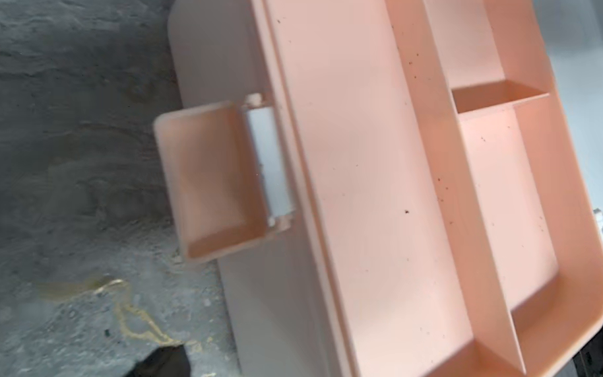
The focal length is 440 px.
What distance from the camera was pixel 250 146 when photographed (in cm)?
14.3

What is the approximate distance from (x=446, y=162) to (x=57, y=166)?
179mm

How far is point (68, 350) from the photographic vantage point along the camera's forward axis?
0.231 meters

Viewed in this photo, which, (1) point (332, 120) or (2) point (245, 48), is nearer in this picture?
(2) point (245, 48)

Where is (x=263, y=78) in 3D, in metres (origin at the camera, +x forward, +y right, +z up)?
(0.141, -0.011, 0.033)

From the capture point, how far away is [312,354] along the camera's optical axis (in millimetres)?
154

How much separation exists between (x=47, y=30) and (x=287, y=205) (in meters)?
0.171

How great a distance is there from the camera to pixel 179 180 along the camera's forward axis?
149 mm

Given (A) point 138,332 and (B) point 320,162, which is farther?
(A) point 138,332

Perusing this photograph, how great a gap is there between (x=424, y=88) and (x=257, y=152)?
0.273ft

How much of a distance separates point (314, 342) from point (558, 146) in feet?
0.474

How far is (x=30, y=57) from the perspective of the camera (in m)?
0.235

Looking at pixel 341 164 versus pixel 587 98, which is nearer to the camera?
pixel 341 164

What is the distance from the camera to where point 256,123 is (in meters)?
0.138

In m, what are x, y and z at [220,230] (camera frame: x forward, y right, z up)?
(0.151, -0.023, -0.011)

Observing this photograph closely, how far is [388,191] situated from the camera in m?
0.179

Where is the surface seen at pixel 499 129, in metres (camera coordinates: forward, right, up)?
(0.205, 0.098, 0.027)

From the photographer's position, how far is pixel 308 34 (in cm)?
17.3

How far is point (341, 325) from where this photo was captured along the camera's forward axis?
0.451 ft

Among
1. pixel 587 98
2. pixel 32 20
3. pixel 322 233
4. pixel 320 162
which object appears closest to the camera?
pixel 322 233

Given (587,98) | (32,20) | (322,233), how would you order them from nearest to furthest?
(322,233), (32,20), (587,98)

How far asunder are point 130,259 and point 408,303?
0.138 m

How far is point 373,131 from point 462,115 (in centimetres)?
4.0
